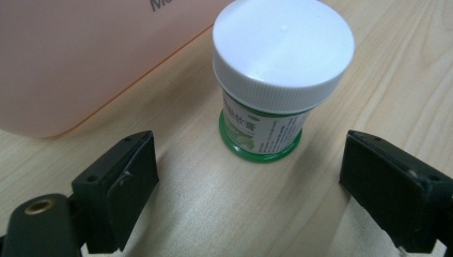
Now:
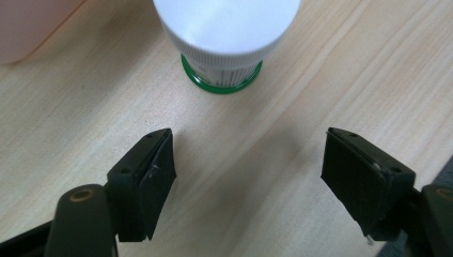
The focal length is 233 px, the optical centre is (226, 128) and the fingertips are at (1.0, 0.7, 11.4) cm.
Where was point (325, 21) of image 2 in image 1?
[355, 94]
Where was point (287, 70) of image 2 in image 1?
[329, 137]
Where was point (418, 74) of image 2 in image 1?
out of view
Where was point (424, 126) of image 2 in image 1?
out of view
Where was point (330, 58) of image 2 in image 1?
[370, 125]
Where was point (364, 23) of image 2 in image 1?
[393, 92]
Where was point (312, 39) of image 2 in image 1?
[346, 108]
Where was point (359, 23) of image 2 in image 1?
[388, 93]
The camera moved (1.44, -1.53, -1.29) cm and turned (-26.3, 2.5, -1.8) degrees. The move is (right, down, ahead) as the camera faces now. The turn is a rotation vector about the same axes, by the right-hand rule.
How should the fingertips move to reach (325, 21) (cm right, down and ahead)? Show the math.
Same point in image 1: (355, 94)
Lens distortion: small
With the camera's turn undone = (355, 94) rotated by (26.3, -2.5, 1.8) degrees = (368, -25)
Shift in y = -25 - 21 = -46 px
Pixels from centre = -25 - 128 = -153 px
Depth = (focal length × move down - pixels from centre × move ahead) / shift = (233 × (-1.53) - (-153) × (-1.29)) / (-46) = (-356.49 - 197.37) / (-46) = -553.86 / (-46) = 12.0 cm
Right of the camera = (x - centre x) × depth / focal length = (325 - 226) × 12.0 / 233 = 5.1 cm
Down from the camera = (y - centre y) × depth / focal length = (21 - 128) × 12.0 / 233 = -5.5 cm
From the fingertips = (right, down, depth) - fingertips = (5.1, -5.5, 12.0) - (1.0, 0.7, 11.4) = (4.1, -6.2, 0.6) cm
Would the fingertips close on that exact spot? no
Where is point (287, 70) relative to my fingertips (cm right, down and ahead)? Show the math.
Same point in image 1: (329, 137)
Lens distortion: small
With the camera's turn undone = (329, 137) rotated by (26.3, -2.5, 1.8) degrees = (327, 28)
Shift in y = 28 - 70 = -42 px
Pixels from centre = 28 - 128 = -100 px
Depth = (focal length × move down - pixels from centre × move ahead) / shift = (233 × (-1.53) - (-100) × (-1.29)) / (-42) = (-356.49 - 129) / (-42) = -485.49 / (-42) = 11.6 cm
Right of the camera = (x - centre x) × depth / focal length = (287 - 226) × 11.6 / 233 = 3.0 cm
Down from the camera = (y - centre y) × depth / focal length = (70 - 128) × 11.6 / 233 = -2.9 cm
From the fingertips = (right, down, depth) - fingertips = (3.0, -2.9, 11.6) - (1.0, 0.7, 11.4) = (2.0, -3.6, 0.2) cm
Would the fingertips close on that exact spot? no
